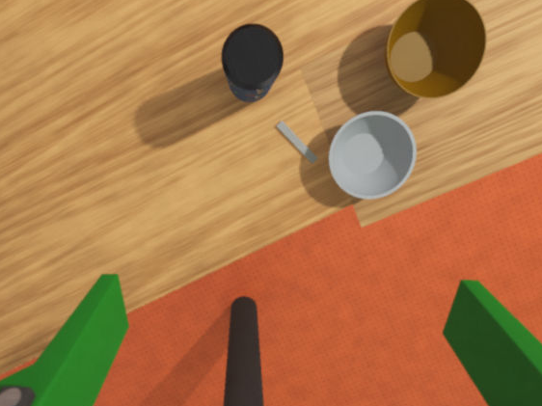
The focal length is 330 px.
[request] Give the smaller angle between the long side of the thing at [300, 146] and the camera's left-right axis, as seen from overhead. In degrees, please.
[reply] 46
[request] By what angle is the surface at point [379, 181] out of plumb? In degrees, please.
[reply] 37
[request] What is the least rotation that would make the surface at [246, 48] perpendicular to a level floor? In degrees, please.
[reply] 90
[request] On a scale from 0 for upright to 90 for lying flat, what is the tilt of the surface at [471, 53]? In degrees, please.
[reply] 20
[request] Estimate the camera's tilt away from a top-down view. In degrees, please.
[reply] 13
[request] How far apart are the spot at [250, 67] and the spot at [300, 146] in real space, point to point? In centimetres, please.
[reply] 16.2
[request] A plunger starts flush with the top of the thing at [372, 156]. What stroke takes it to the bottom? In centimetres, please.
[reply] 3.2
